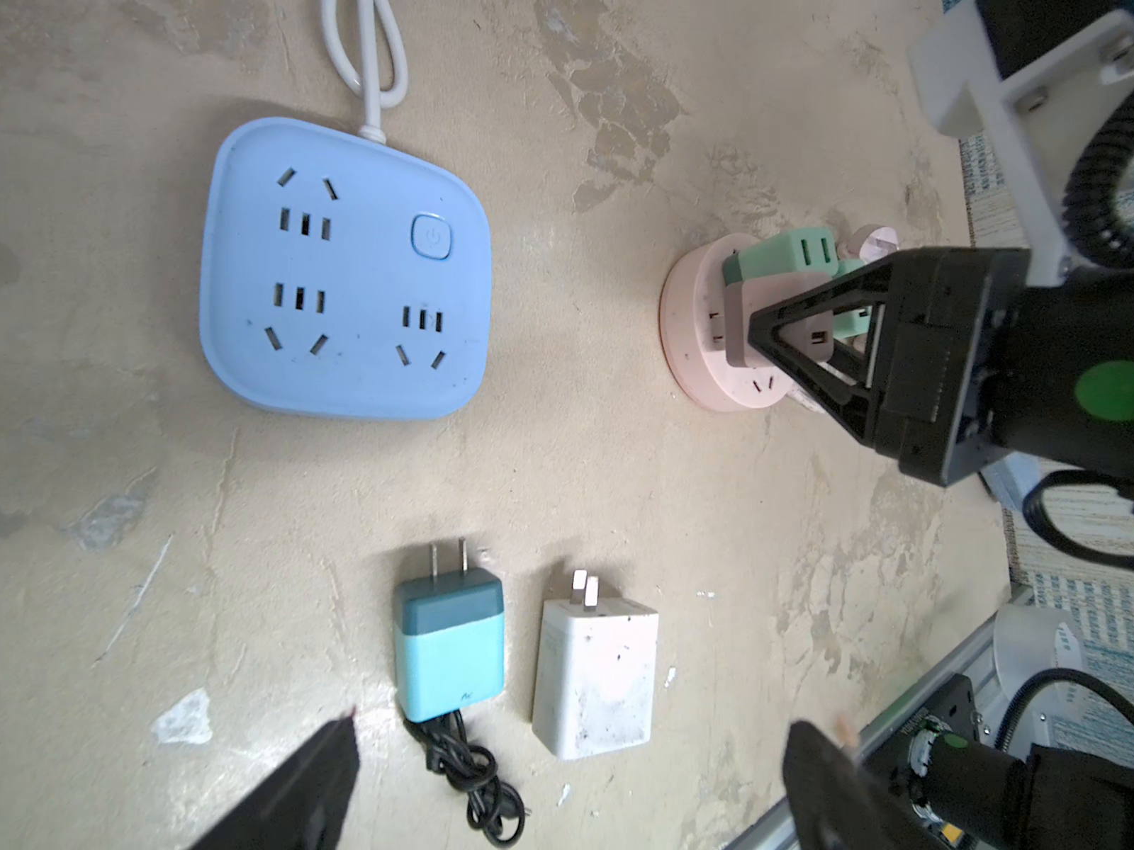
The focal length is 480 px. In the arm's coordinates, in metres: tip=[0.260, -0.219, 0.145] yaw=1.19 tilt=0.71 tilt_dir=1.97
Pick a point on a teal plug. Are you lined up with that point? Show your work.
Teal plug: pixel (450, 609)
Where the gripper would land if it went straight down: (421, 542)
Offset right in the picture ≈ 0.005 m
Offset up in the picture ≈ -0.021 m
Picture right, in the arm's axes = (cos(yaw), sin(yaw)) = (cos(1.19), sin(1.19)) = (0.372, 0.928)
Picture up, in the arm's axes = (-sin(yaw), cos(yaw)) = (-0.928, 0.372)
Move = offset right × picture right + offset up × picture up = 0.005 × (0.372, 0.928) + (-0.021) × (-0.928, 0.372) = (0.021, -0.003) m
Target = tip + move = (0.260, -0.219) + (0.021, -0.003) = (0.281, -0.222) m
Distance to move = √(0.021² + (-0.003)²) = 0.021 m
Lined up (within 0.02 m)? 0.021 ≥ 0.02, so no
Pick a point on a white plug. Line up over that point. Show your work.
White plug: pixel (596, 653)
Where the gripper would land if it went straight down: (421, 542)
Offset right in the picture ≈ 0.070 m
Offset up in the picture ≈ -0.051 m
Picture right, in the arm's axes = (cos(yaw), sin(yaw)) = (cos(1.19), sin(1.19)) = (0.372, 0.928)
Picture up, in the arm's axes = (-sin(yaw), cos(yaw)) = (-0.928, 0.372)
Move = offset right × picture right + offset up × picture up = 0.070 × (0.372, 0.928) + (-0.051) × (-0.928, 0.372) = (0.073, 0.046) m
Target = tip + move = (0.260, -0.219) + (0.073, 0.046) = (0.333, -0.173) m
Distance to move = √(0.073² + 0.046²) = 0.086 m
Lined up already (within 0.02 m)? 0.086 ≥ 0.02, so no
